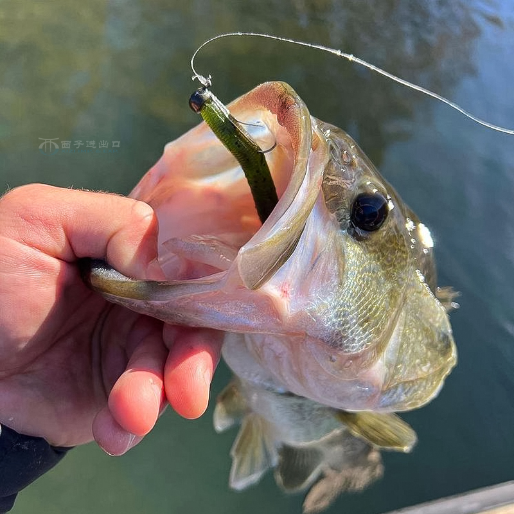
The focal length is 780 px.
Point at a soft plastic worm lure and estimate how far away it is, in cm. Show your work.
Position in the image: (238, 148)
Edges: (200, 88), (274, 207)
Size in pixels = sqrt((274 - 200)**2 + (207 - 88)**2) = 140 px
Physical size ~ 6.0 cm
Distance = focal length * physical size / size in pixels = 780 * 6.0 / 140 = 33.4 cm
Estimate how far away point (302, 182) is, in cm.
32.2
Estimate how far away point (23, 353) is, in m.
0.406
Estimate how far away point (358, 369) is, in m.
0.407
